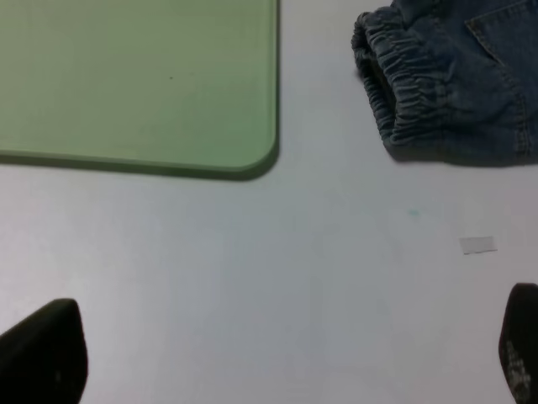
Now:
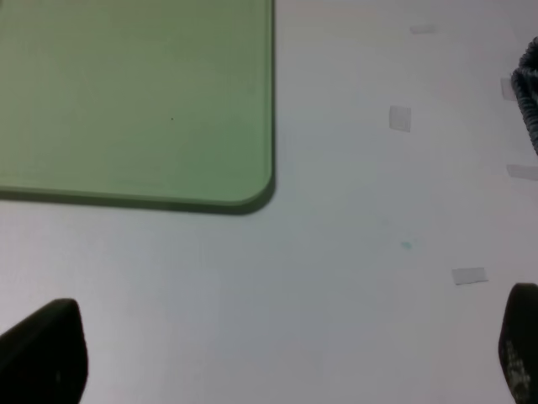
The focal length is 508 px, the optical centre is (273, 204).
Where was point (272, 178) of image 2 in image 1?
[277, 142]
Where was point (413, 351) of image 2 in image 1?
[417, 322]
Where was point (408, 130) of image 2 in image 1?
hidden
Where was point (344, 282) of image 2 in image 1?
[348, 251]
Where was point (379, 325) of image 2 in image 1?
[383, 295]
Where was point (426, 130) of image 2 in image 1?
hidden
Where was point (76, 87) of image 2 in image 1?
[70, 42]
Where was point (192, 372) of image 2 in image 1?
[193, 342]
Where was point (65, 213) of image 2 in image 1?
[62, 178]
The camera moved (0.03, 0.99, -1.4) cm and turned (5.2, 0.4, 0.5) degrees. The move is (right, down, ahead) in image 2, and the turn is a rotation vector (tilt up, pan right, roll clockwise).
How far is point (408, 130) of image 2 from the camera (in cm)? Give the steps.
Match in image 1: hidden, so can't triangulate
Depth ≈ 48.7 cm
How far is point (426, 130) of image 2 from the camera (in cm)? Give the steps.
Match in image 1: hidden, so can't triangulate
Depth ≈ 48.8 cm
